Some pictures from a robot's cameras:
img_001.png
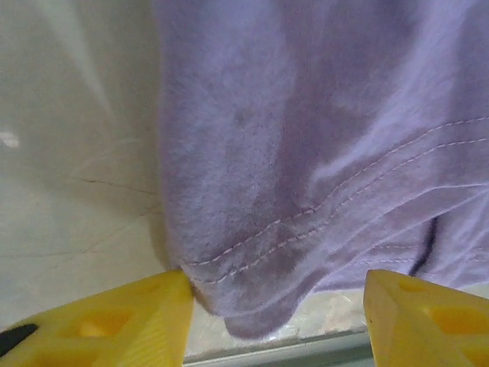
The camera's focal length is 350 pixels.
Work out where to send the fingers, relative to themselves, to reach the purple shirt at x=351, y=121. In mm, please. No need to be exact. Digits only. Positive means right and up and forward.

[18, 43, 12]

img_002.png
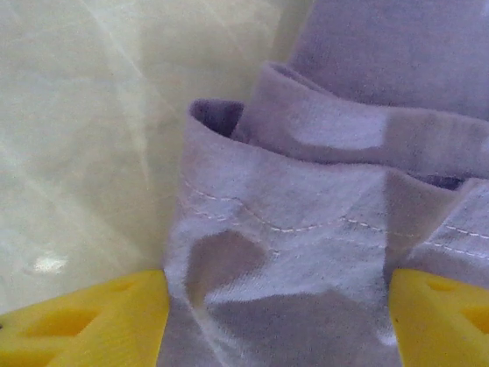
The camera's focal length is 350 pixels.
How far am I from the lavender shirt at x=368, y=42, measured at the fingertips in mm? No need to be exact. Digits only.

67

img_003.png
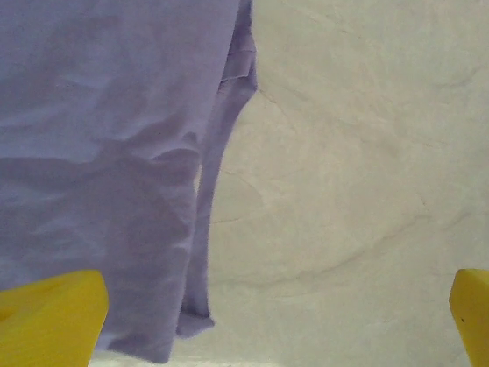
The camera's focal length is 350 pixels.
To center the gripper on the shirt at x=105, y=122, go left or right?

left

